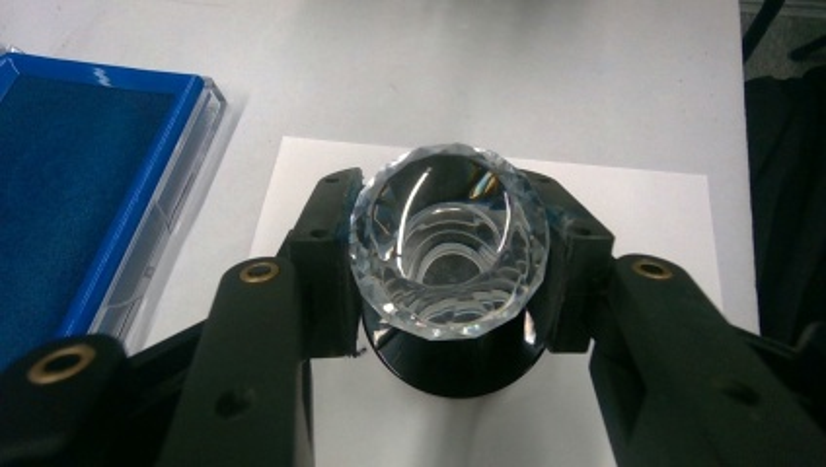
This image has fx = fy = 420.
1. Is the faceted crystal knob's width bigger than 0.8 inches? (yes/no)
yes
